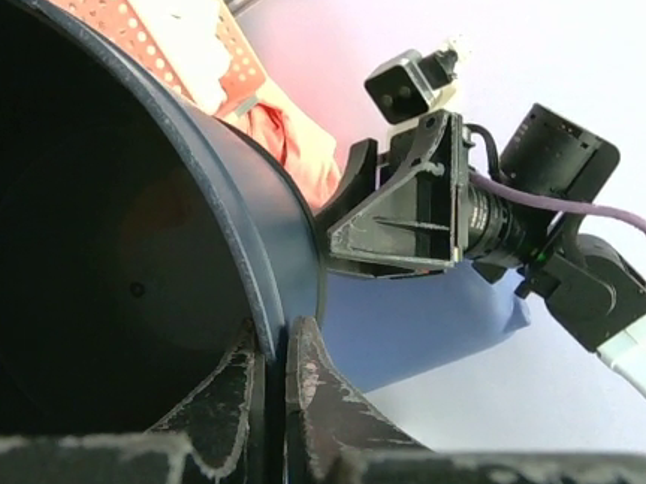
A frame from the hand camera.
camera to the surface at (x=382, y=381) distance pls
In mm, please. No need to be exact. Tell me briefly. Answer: The depth is 642mm.
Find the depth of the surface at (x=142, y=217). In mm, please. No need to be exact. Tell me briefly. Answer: 212mm or so.
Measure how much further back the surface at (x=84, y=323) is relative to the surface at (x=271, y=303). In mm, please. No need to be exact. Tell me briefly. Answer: It's 101mm deeper.
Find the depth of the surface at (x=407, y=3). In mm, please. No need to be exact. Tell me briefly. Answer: Roughly 845mm from the viewpoint.
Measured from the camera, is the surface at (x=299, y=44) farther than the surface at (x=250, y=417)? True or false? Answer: True.
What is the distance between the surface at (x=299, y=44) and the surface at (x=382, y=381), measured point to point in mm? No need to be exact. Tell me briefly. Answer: ~550mm
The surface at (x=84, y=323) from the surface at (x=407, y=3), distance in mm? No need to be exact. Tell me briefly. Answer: Roughly 758mm in a straight line.
